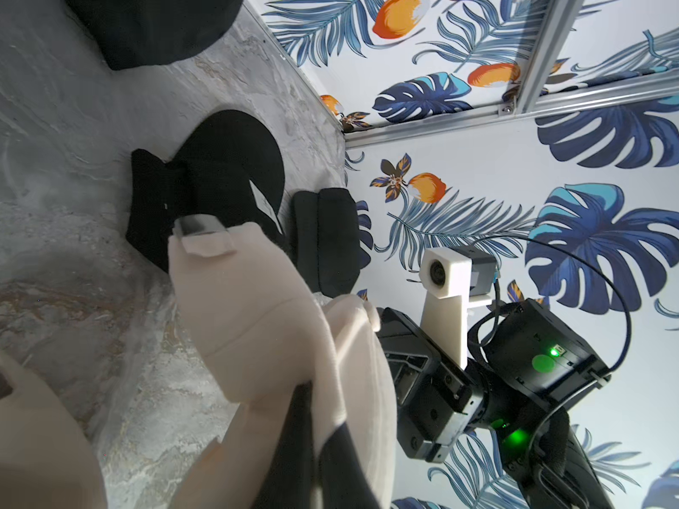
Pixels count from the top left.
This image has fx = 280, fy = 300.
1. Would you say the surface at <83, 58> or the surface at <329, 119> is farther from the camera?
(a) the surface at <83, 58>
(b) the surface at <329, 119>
b
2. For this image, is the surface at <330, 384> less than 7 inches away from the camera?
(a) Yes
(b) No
a
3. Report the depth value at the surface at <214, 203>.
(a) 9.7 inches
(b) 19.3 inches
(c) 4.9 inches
a
